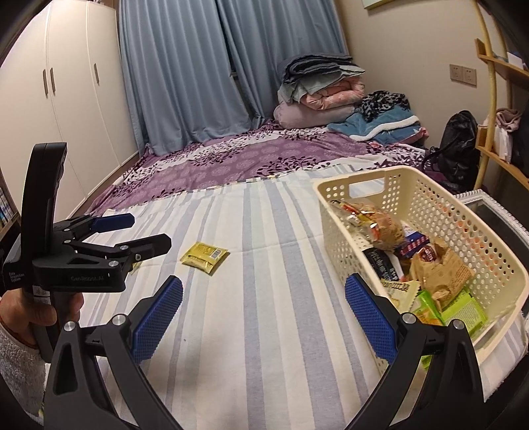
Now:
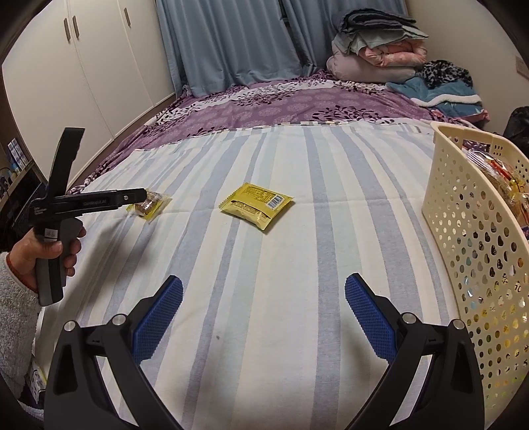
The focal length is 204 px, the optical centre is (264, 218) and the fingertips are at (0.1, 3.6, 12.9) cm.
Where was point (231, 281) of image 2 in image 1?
[191, 306]
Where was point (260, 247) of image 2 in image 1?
[207, 284]
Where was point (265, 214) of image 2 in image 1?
[209, 263]
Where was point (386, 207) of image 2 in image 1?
[295, 247]
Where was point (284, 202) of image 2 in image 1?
[222, 253]
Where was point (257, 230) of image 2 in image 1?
[205, 274]
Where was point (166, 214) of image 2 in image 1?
[143, 267]
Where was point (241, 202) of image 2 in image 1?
[194, 256]
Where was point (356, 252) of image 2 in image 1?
[269, 280]
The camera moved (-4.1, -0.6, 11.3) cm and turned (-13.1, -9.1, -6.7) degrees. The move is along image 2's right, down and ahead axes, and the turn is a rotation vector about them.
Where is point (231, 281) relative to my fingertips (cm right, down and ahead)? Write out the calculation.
Same point in image 1: (191, 306)
Lens distortion: too large to triangulate
Depth by eye ≈ 18.4 cm
Right of the camera ≈ -3.0 cm
Down from the camera ≈ 6.0 cm
Offset = (right, down, depth) - fingertips = (-3.0, 6.0, 18.4) - (0.1, 3.6, 12.9) = (-3.1, 2.4, 5.5) cm
Between the fingers? no
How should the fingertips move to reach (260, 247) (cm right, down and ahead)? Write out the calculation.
Same point in image 1: (207, 284)
Lens distortion: too large to triangulate
Depth by eye ≈ 20.6 cm
Right of the camera = (x - centre x) * depth / focal length = (260 - 264) * 20.6 / 204 = -0.4 cm
Down from the camera = (y - centre y) * depth / focal length = (247 - 218) * 20.6 / 204 = 2.9 cm
Offset = (right, down, depth) - fingertips = (-0.4, 2.9, 20.6) - (0.1, 3.6, 12.9) = (-0.5, -0.7, 7.7) cm
Between the fingers? no
